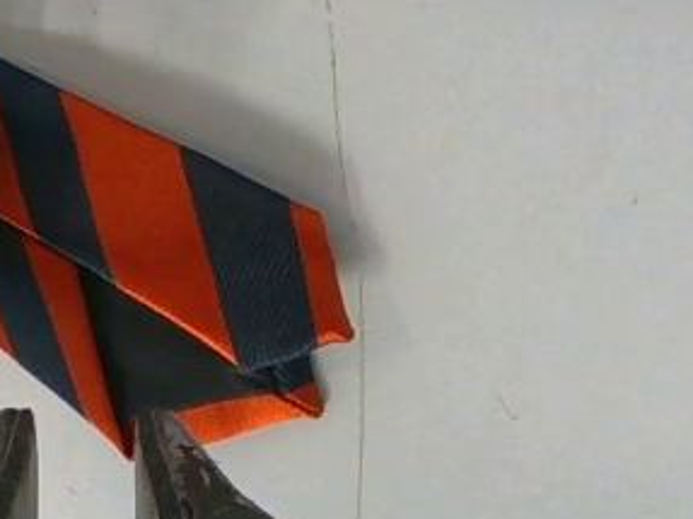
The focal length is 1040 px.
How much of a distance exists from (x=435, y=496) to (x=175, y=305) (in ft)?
0.20

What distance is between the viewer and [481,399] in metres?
0.20

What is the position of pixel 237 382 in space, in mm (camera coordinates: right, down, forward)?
(-23, 25, 213)

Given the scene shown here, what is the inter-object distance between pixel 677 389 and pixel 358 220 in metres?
0.06

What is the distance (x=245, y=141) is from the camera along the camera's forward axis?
0.21m

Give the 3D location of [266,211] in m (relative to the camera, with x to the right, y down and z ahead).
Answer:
(-0.016, -0.009, 0.199)

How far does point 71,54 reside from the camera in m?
0.22

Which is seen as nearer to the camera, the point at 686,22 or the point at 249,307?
the point at 686,22

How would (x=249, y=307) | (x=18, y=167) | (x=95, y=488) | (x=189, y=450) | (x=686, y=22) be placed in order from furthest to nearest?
1. (x=95, y=488)
2. (x=18, y=167)
3. (x=249, y=307)
4. (x=686, y=22)
5. (x=189, y=450)

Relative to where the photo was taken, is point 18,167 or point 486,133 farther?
point 18,167

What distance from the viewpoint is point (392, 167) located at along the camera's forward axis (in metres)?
0.20

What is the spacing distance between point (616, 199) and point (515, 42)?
0.03 meters

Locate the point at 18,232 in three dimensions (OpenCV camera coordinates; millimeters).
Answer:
(-74, -6, 228)

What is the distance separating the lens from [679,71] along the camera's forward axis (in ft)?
0.59

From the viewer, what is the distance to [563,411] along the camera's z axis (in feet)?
0.64

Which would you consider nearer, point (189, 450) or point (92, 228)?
point (189, 450)

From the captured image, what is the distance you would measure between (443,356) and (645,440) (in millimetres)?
36

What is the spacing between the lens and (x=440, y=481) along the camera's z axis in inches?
8.18

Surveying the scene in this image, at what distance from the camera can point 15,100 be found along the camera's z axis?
0.22 m

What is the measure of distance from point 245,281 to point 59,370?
59 mm

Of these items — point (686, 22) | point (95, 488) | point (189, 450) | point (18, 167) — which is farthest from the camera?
point (95, 488)

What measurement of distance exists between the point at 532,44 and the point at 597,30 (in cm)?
1.0

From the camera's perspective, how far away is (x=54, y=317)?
0.23 m
